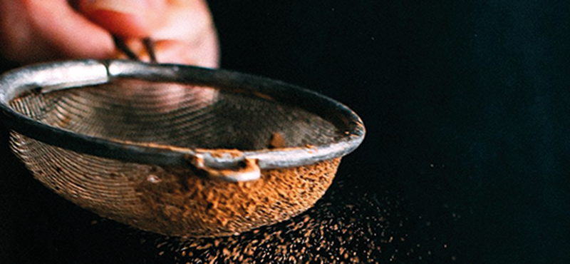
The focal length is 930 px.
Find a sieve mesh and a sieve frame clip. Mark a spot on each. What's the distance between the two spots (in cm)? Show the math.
Sieve mesh: at (175, 116), depth ~ 24.5 cm
Sieve frame clip: at (226, 165), depth ~ 17.2 cm
Offset across the image ~ 2.1 cm
Depth offset = 24.5 - 17.2 = 7.3 cm
Distance = sqrt(offset across the image**2 + depth offset**2) = sqrt(2.1**2 + 7.3**2) = 7.6 cm
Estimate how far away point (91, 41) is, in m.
0.229
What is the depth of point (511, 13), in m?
0.258
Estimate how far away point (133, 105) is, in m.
0.240
